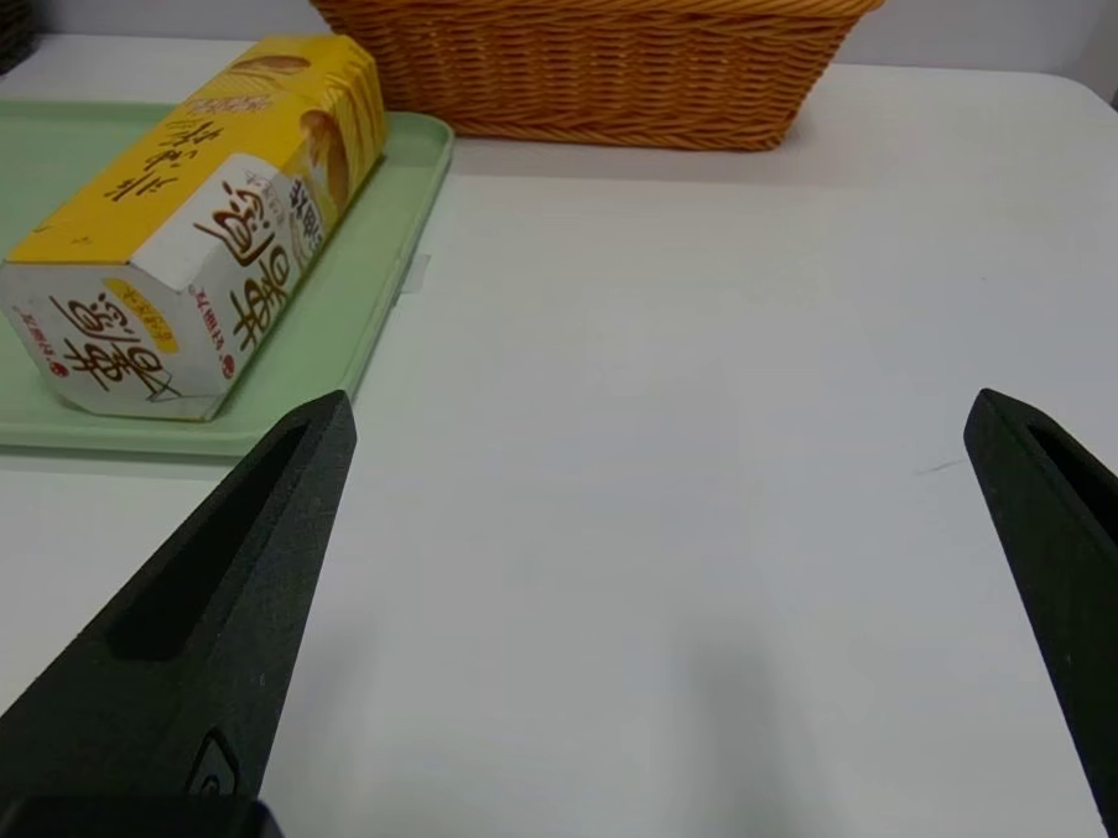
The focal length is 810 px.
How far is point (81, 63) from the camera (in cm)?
52.7
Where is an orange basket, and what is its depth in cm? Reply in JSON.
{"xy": [617, 72], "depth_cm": 40.7}
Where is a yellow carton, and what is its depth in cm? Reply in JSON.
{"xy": [144, 286], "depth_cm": 23.1}
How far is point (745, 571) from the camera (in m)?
0.234
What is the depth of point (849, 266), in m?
0.361
